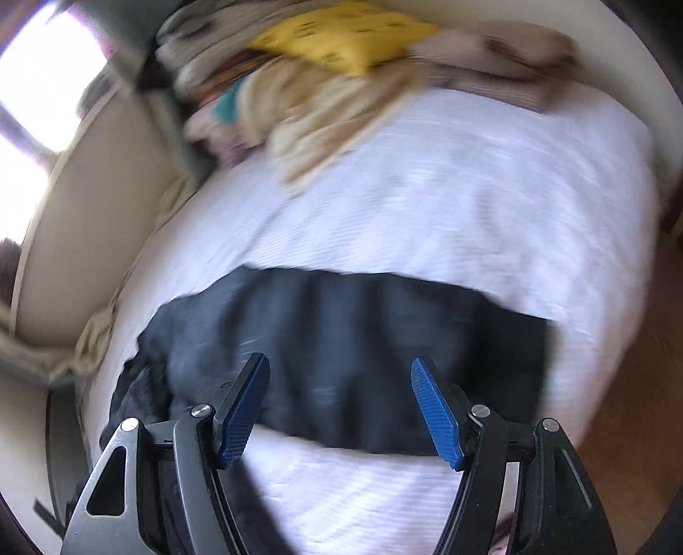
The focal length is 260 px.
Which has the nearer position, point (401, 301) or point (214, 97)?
point (401, 301)

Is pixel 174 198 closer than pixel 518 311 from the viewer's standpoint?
No

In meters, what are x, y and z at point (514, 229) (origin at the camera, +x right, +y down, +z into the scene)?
(0.157, -0.056, 0.193)

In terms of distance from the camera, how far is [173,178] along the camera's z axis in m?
0.79

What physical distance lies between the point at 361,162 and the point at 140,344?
1.890 ft

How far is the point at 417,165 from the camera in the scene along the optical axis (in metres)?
0.28

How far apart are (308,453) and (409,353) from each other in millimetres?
130

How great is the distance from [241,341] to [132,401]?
0.38m

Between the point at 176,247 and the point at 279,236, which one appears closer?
the point at 279,236

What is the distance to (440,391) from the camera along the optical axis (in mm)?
84

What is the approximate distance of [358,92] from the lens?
356 millimetres

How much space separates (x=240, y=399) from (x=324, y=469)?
161 mm

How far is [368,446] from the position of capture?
16.5 centimetres

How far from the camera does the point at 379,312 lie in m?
0.20

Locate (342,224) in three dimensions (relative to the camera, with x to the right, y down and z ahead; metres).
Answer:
(0.005, -0.080, 0.307)

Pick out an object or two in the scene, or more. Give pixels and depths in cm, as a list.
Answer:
- outstretched black sleeve (363, 341): 19.0 cm

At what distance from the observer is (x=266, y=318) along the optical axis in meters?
0.24

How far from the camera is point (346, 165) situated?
1.159 feet
